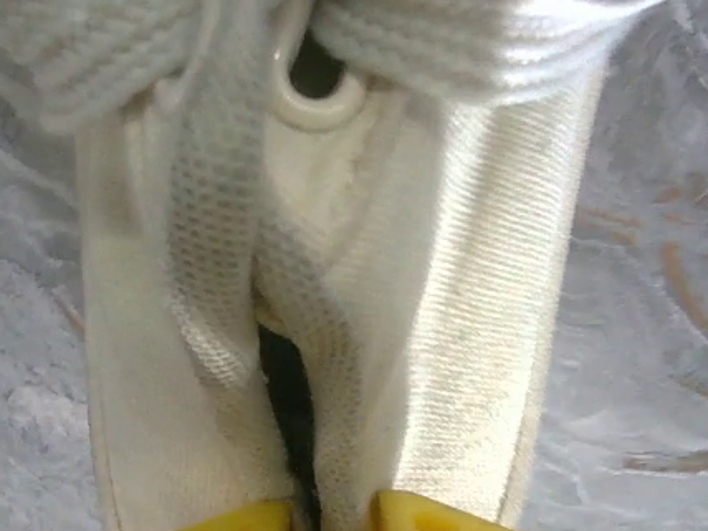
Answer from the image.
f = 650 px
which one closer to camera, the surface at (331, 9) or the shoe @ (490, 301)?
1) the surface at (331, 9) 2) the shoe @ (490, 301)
1
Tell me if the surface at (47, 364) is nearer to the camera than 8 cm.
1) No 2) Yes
1
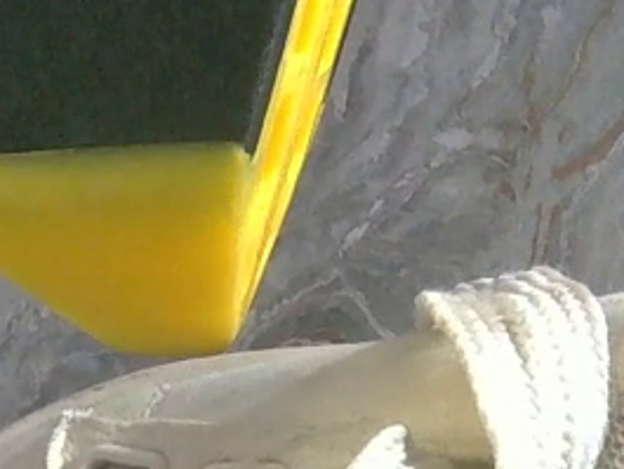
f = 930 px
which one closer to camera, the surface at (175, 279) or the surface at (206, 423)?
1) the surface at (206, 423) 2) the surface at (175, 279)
2
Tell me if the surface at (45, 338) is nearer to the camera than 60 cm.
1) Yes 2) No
1
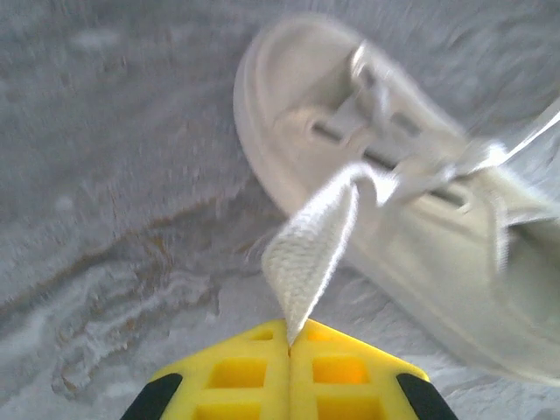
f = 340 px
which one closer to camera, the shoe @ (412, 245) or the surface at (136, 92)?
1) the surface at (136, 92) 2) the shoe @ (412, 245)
2
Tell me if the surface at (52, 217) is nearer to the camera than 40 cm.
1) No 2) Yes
2
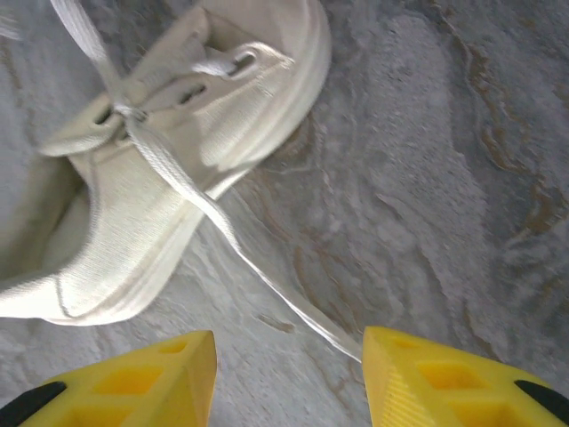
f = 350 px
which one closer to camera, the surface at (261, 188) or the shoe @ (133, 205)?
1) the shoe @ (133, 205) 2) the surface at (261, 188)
1
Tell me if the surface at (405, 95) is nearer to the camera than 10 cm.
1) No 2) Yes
1
